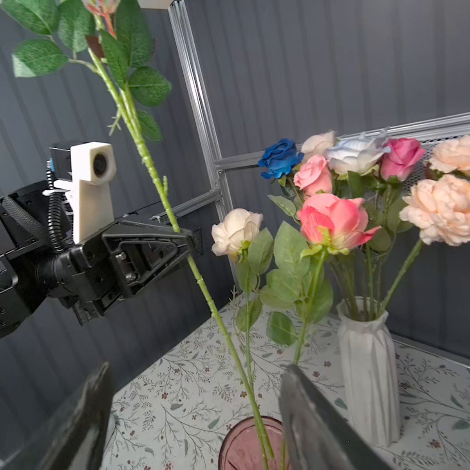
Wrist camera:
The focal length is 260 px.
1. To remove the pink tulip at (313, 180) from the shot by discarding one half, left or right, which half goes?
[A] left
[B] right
B
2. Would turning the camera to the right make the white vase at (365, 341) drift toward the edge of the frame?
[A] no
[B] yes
A
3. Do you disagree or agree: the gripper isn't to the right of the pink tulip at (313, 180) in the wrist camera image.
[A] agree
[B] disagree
A
